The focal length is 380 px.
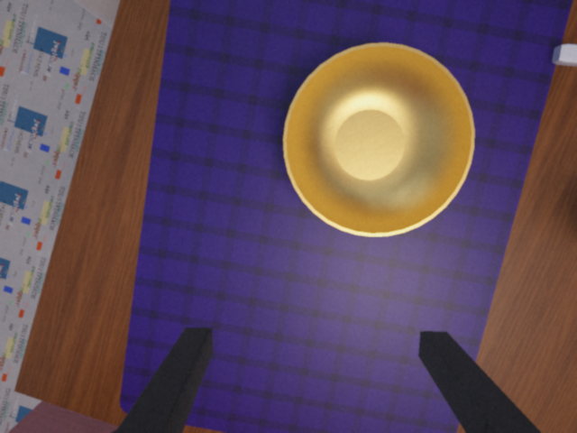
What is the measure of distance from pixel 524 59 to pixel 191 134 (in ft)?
1.18

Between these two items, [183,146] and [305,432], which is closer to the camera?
[183,146]

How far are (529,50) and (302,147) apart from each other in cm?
25.8

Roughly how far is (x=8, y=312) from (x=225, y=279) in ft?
3.41

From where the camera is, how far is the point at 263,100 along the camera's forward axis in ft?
1.35

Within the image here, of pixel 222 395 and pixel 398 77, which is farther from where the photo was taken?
pixel 222 395

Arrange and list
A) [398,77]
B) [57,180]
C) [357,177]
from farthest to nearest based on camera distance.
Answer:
[57,180]
[357,177]
[398,77]

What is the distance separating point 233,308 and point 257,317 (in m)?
0.03

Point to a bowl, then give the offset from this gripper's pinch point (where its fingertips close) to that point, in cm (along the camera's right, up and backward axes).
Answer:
(379, 139), offset (8.8, 12.7, -27.7)

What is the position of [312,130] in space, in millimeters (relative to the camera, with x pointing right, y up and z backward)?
(25, 90, -401)

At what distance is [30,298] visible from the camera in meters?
1.12

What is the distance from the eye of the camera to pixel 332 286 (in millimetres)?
439

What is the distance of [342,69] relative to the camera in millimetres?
376

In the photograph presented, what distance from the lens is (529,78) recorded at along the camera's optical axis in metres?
0.40

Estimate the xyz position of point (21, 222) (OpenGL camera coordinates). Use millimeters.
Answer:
(-759, -17, -1086)

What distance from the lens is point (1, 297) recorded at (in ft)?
3.67

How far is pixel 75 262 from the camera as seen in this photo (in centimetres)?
44.3

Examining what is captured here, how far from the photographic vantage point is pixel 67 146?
1.05 metres
